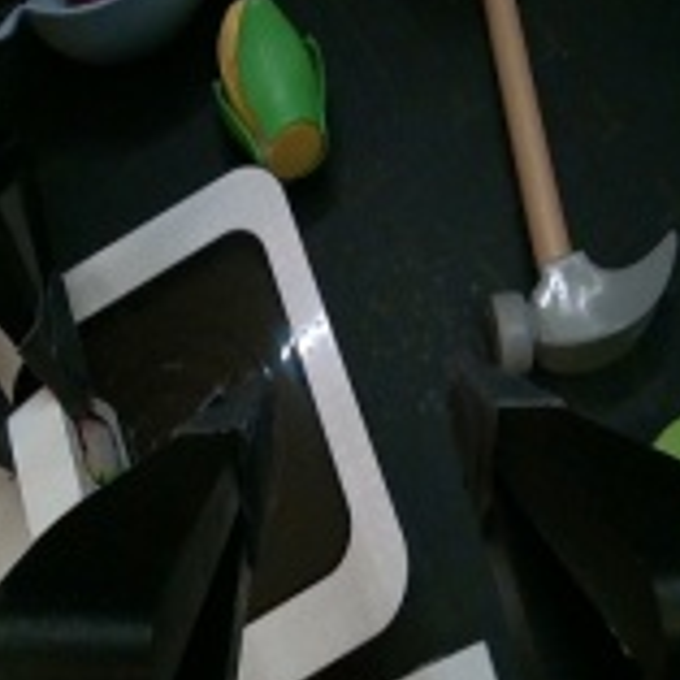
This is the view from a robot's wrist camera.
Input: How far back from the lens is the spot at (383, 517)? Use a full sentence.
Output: As far as I can tell, the spot at (383, 517) is 10 inches from the camera.
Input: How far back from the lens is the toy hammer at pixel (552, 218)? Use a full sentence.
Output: As far as I can tell, the toy hammer at pixel (552, 218) is 11 inches from the camera.
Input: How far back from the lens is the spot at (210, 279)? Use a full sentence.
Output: As far as I can tell, the spot at (210, 279) is 12 inches from the camera.
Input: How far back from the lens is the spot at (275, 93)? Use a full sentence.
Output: As far as I can tell, the spot at (275, 93) is 12 inches from the camera.
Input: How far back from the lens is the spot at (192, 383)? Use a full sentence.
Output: As far as I can tell, the spot at (192, 383) is 11 inches from the camera.
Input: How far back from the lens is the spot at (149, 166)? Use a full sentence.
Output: As far as I can tell, the spot at (149, 166) is 13 inches from the camera.
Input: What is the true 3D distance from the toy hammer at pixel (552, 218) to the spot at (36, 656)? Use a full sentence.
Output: The direct distance between the toy hammer at pixel (552, 218) and the spot at (36, 656) works out to 10 inches.
